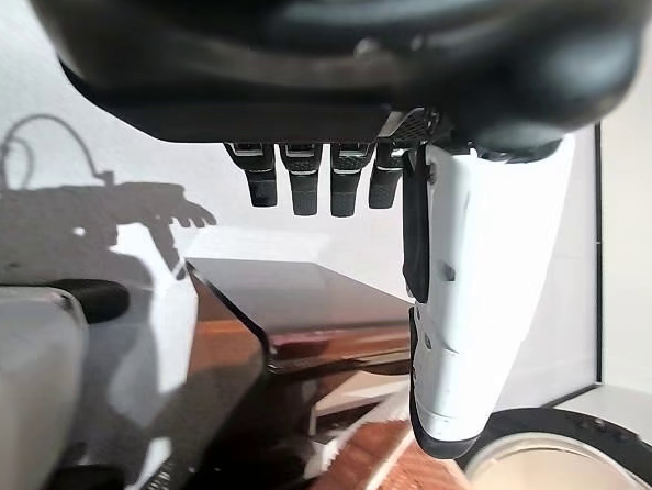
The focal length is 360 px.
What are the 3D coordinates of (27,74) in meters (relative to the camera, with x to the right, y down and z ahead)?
(-0.416, -0.238, 0.491)

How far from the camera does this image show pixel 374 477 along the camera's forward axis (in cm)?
30.1

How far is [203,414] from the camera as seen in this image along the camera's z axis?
622 mm

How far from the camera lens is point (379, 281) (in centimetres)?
83.6

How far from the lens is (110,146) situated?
0.55m

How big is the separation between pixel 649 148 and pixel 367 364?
1.41 m

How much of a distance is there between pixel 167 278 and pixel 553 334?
1253 millimetres

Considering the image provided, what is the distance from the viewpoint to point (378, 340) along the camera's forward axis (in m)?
0.36

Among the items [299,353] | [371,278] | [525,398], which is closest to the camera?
[299,353]

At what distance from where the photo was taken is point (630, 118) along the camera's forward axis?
122.5 centimetres

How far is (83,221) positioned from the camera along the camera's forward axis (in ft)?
1.74

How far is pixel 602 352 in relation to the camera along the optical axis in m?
1.34

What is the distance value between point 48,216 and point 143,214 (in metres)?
0.12

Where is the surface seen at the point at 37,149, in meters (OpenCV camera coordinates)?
(-0.405, -0.134, 0.498)

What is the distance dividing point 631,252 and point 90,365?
1.61m

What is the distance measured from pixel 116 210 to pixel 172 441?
390mm

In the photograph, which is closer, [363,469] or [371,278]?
[363,469]

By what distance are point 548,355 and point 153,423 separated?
1213 mm

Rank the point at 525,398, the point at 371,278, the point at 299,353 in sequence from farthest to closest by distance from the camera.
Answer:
the point at 525,398
the point at 371,278
the point at 299,353

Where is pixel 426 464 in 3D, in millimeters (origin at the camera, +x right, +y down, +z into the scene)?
(111, 242, 394)

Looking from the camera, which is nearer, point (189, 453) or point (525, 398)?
point (189, 453)

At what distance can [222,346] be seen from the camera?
25.21 inches

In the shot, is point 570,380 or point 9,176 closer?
point 9,176
